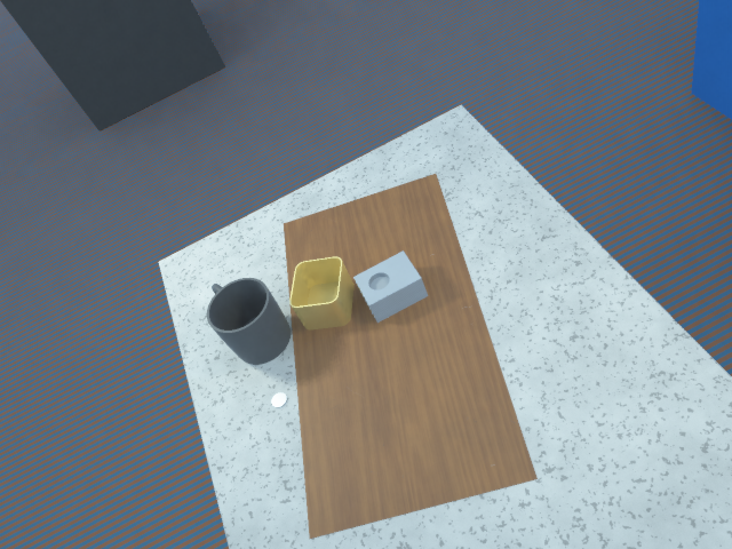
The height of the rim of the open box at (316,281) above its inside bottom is 0.048 m.
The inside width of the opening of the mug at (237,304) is 0.076 m.
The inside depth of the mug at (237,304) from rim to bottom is 0.071 m.
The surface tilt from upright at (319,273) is 0 degrees.
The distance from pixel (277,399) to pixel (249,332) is 0.089 m.
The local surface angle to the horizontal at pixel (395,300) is 89 degrees.
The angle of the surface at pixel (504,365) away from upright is 89 degrees.
